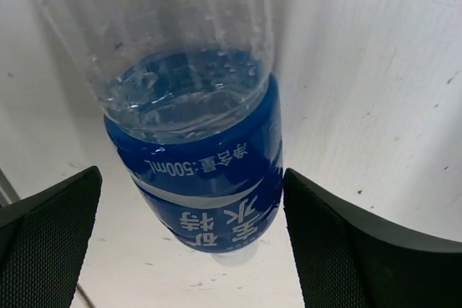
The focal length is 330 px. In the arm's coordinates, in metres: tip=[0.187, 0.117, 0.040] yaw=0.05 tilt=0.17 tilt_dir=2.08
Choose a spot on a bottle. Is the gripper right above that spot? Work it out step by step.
Bottle: pixel (159, 14)
Spot straight below the gripper: (190, 173)
Gap right in the image ≈ -0.015 m
Gap up in the image ≈ 0.060 m
Image right, in the arm's axes = (cos(yaw), sin(yaw)) = (cos(0.05), sin(0.05)) = (0.999, 0.050)
Image up, in the arm's axes = (-sin(yaw), cos(yaw)) = (-0.050, 0.999)
Move = gap right × image right + gap up × image up = -0.015 × (0.999, 0.050) + 0.060 × (-0.050, 0.999) = (-0.018, 0.059) m
Goal = tip + move = (0.187, 0.117) + (-0.018, 0.059) = (0.169, 0.176) m
Distance to move = √((-0.018)² + 0.059²) = 0.062 m
Lined up (within 0.02 m)? 0.062 ≥ 0.02, so no
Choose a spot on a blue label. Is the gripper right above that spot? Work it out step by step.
Blue label: pixel (212, 188)
Spot straight below the gripper: (190, 173)
Gap right in the image ≈ 0.011 m
Gap up in the image ≈ 0.025 m (measured parallel to the ground, though from here the point appears below the landing spot)
Image right, in the arm's axes = (cos(yaw), sin(yaw)) = (cos(0.05), sin(0.05)) = (0.999, 0.050)
Image up, in the arm's axes = (-sin(yaw), cos(yaw)) = (-0.050, 0.999)
Move = gap right × image right + gap up × image up = 0.011 × (0.999, 0.050) + 0.025 × (-0.050, 0.999) = (0.010, 0.026) m
Goal = tip + move = (0.187, 0.117) + (0.010, 0.026) = (0.197, 0.143) m
Distance to move = √(0.010² + 0.026²) = 0.028 m
Lined up (within 0.02 m)? 0.028 ≥ 0.02, so no
